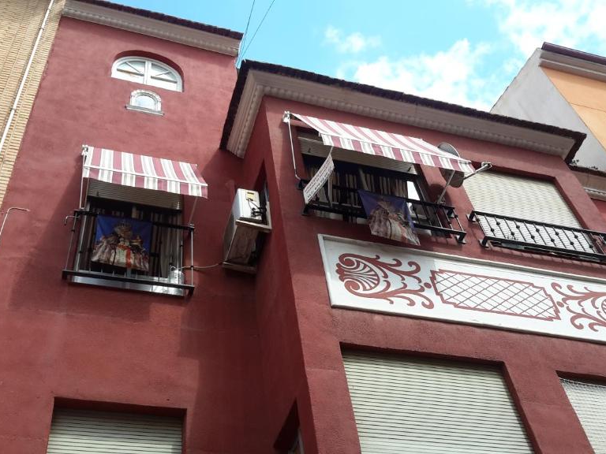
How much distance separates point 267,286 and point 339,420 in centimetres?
273

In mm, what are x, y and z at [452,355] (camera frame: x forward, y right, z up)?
(7266, 1632, -1408)

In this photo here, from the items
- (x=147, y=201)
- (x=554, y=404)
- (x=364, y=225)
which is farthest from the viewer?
(x=147, y=201)

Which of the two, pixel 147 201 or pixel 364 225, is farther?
pixel 147 201

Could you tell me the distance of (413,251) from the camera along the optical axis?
27.6 feet

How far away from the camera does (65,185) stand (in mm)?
9855

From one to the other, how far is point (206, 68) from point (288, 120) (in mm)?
4582

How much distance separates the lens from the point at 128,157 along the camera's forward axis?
9840mm

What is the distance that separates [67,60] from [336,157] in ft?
18.8

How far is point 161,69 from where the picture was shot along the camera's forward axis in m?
13.3

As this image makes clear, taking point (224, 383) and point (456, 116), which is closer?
point (224, 383)

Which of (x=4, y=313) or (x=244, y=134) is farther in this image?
(x=244, y=134)

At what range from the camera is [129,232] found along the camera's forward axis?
917 centimetres

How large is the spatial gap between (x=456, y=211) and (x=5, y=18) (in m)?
9.25

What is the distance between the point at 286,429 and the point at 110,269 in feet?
11.2

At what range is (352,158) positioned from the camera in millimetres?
10063

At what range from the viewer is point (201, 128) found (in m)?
11.8

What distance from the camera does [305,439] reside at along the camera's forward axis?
20.7 feet

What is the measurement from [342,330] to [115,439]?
273 cm

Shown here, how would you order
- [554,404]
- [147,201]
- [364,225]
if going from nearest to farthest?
1. [554,404]
2. [364,225]
3. [147,201]

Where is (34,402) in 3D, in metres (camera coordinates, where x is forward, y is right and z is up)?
(7.15, -2.84, -1.86)

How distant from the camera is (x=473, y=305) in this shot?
7894 mm

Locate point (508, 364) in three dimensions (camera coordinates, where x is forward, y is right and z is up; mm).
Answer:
(7333, 2268, -1519)
